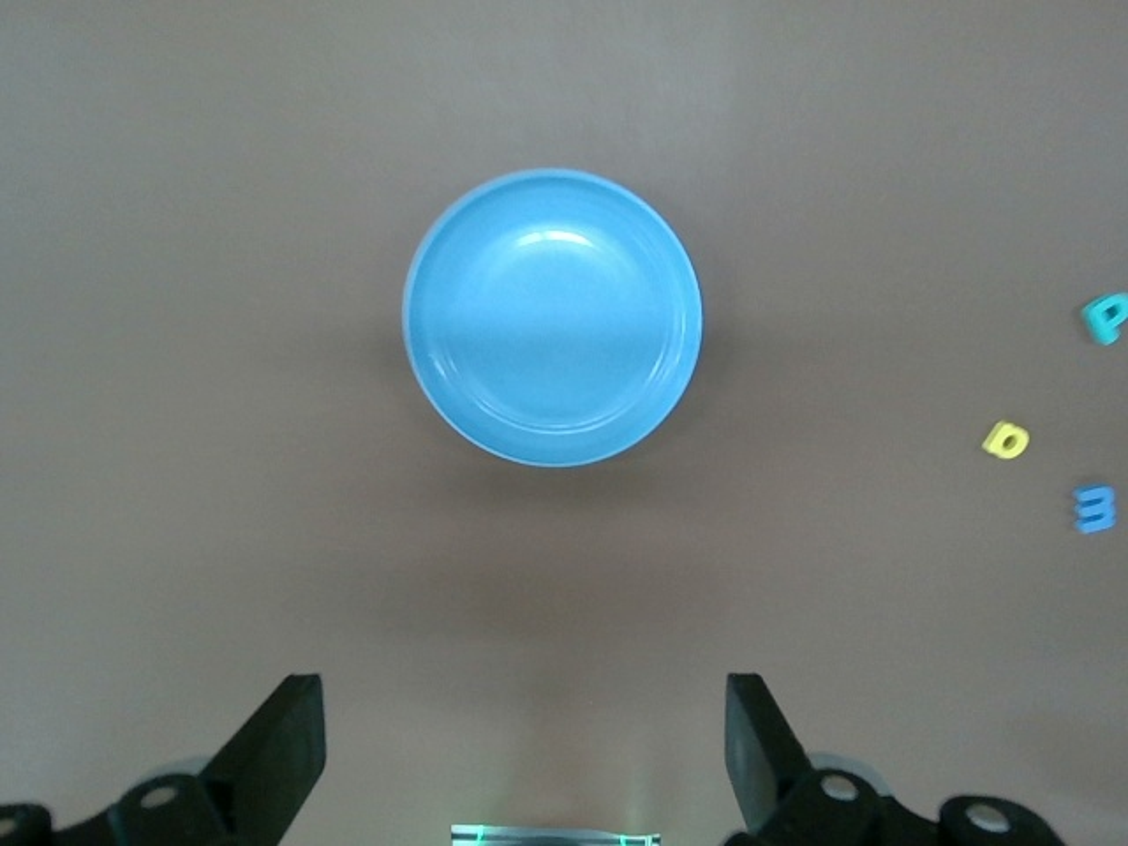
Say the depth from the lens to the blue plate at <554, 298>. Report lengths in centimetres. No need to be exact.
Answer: 47 cm, roughly.
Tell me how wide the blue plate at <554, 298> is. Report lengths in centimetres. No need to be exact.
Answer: I'd estimate 20 cm.
